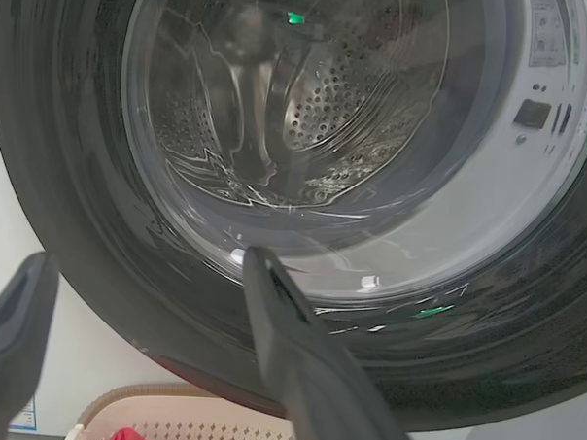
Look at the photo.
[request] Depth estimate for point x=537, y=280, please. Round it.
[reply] about 17 in
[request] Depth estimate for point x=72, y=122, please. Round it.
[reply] about 13 in
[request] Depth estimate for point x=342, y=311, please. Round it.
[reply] about 17 in
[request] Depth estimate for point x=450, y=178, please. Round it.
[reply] about 17 in
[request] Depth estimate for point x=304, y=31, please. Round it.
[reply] about 15 in
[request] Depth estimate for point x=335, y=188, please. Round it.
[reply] about 17 in
